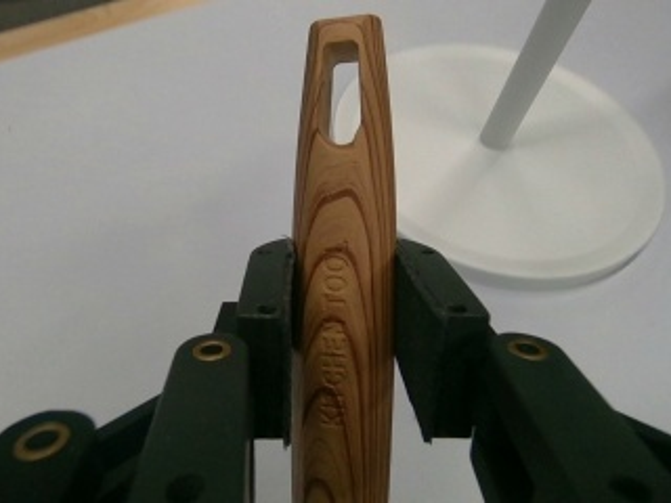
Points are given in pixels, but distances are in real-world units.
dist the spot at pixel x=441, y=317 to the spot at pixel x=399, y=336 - 21 millimeters
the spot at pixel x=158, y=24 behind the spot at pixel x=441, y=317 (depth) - 302 millimeters
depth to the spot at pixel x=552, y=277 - 260 millimeters
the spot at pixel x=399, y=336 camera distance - 96 millimeters
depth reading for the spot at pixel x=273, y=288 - 83 millimeters
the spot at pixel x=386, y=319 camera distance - 96 millimeters
